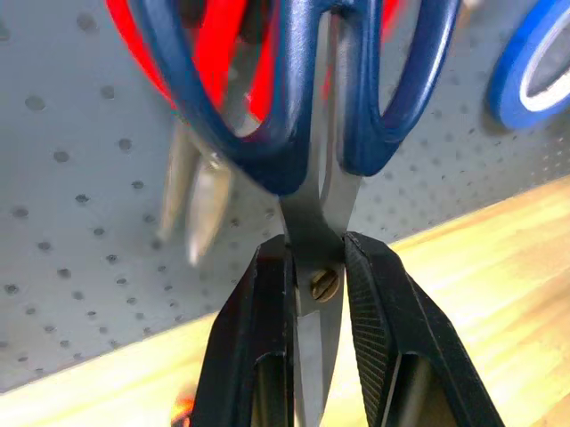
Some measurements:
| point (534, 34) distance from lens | 219 millimeters |
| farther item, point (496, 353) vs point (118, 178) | point (496, 353) |
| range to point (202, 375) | 60 millimeters |
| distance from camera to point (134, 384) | 254 millimeters |
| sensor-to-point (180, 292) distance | 255 millimeters |
